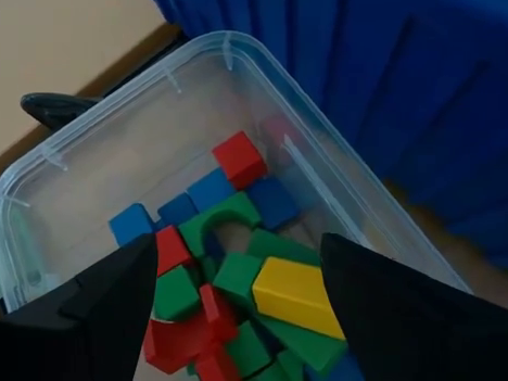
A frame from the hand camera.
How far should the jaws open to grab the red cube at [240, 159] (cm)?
3.2 cm.
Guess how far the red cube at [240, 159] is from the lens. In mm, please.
271 mm.
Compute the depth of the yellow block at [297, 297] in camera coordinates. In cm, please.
22.0 cm.
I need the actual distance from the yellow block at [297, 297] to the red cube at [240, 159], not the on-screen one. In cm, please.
11.0 cm.
